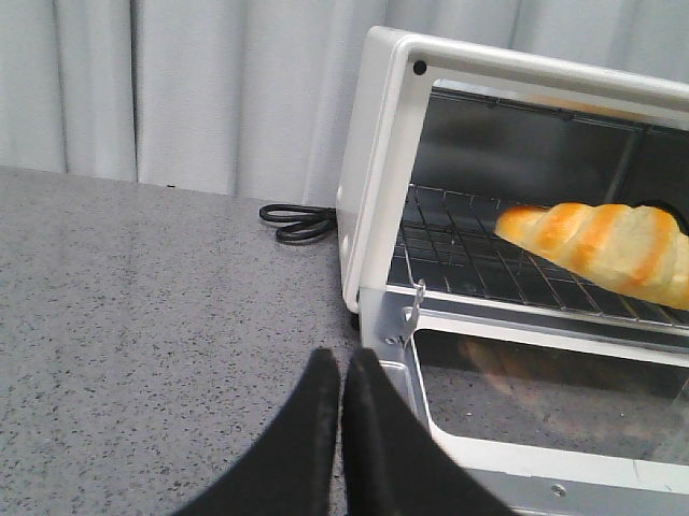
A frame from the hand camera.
Ignoring sideways offset, the bread is ahead of the fingertips along the approach axis by 202 mm.
For alignment with the bread, the direction of travel is right.
